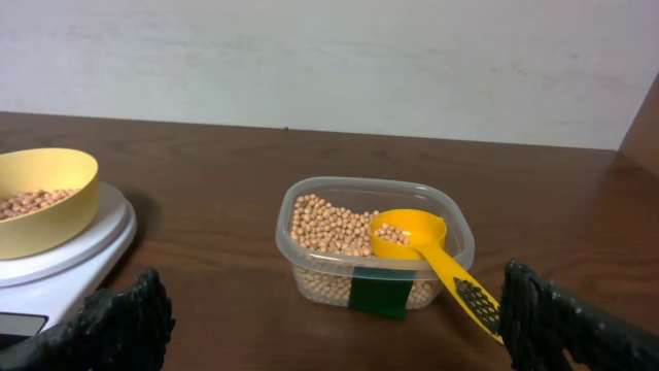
* **the scale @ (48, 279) approach depth from fingertips:** 14 centimeters.
* **fingertips → the yellow scoop @ (422, 225):** 22 centimeters.
* **Euclidean distance to the bowl @ (46, 169) from fingertips:** 35 centimeters.
* **the scale left/right of gripper:** Left.
